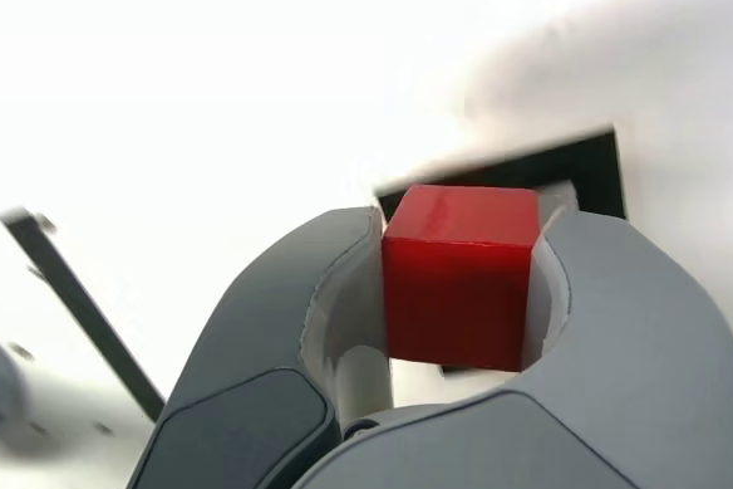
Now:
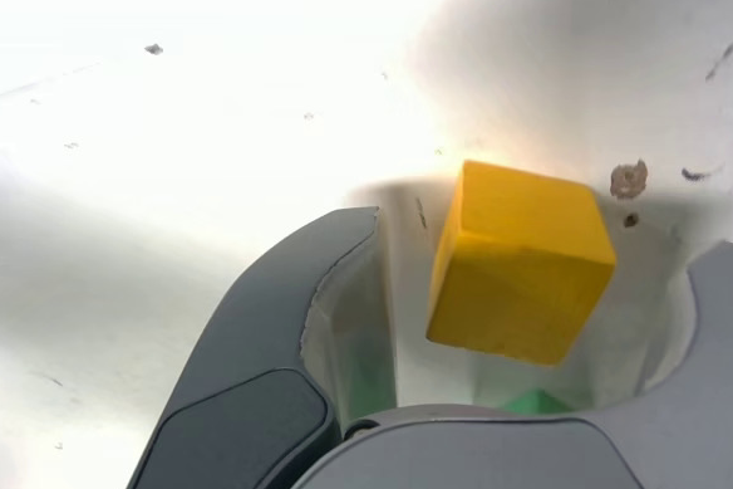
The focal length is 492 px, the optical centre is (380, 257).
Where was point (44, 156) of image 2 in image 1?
hidden
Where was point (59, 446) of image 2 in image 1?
out of view
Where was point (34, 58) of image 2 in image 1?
hidden
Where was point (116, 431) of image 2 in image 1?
out of view
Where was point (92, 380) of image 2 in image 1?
out of view
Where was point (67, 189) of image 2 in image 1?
hidden
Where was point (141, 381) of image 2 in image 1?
out of view
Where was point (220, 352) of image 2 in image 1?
on the gripper
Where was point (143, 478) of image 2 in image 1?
on the gripper
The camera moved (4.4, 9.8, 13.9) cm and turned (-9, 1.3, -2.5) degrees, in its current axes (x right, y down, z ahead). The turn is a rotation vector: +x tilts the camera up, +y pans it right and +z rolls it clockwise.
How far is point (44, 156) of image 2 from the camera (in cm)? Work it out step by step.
Match in image 1: hidden, so can't triangulate
Depth ≈ 17.3 cm
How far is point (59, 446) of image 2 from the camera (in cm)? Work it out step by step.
Match in image 1: out of view, so can't triangulate
Depth ≈ 31.0 cm
